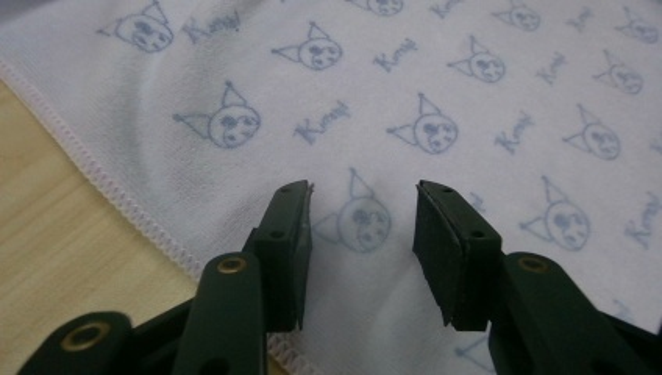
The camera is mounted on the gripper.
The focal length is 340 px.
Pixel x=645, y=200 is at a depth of 16 centimetres.
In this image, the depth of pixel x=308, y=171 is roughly 12 centimetres.
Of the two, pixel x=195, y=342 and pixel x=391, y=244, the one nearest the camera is pixel x=195, y=342.
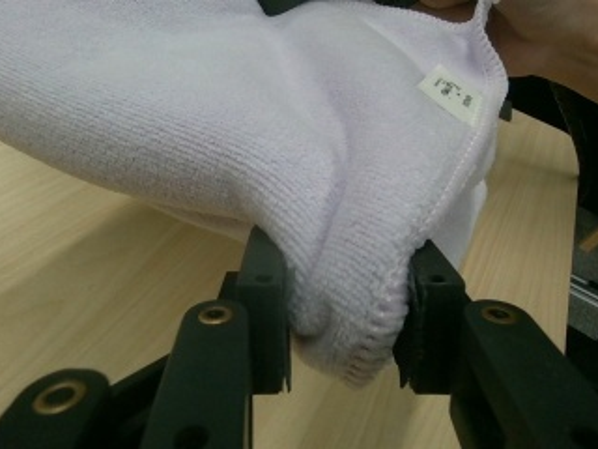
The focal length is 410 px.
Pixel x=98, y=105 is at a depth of 10 centimetres.
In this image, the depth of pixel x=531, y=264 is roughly 28 centimetres.
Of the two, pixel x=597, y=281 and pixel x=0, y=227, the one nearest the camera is pixel x=0, y=227.
